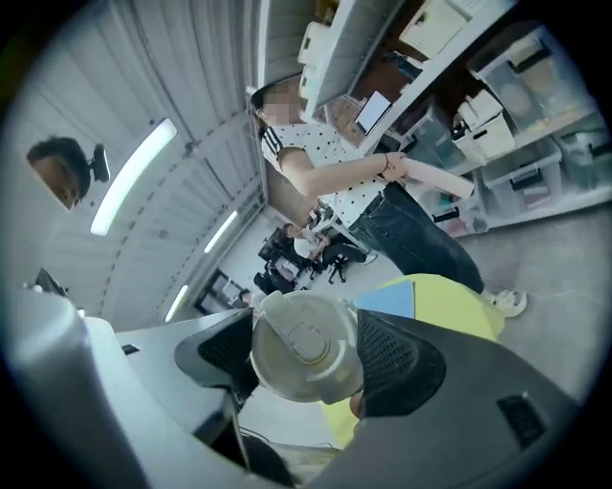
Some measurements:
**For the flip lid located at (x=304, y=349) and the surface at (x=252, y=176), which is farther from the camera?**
surface at (x=252, y=176)

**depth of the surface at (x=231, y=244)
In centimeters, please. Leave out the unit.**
459.8

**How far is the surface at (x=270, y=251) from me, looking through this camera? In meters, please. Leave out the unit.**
4.802

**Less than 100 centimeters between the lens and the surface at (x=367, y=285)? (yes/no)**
No.

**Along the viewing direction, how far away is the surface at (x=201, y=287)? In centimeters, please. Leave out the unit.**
426.2

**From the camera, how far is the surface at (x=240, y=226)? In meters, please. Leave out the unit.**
4.597

